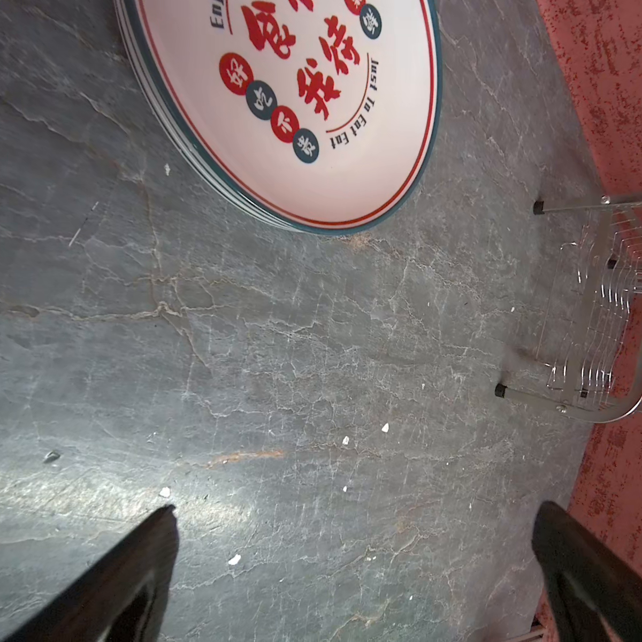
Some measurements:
Q1. How far does the arm still need to advance before the fingertips are even with the plate @ (290, 92)? A rough figure will do.
A1. ~18 cm

Q2. Move the jaws to point at the plate @ (290, 92): how far each way? A rough figure will do.
A2. left by 4 cm, up by 10 cm

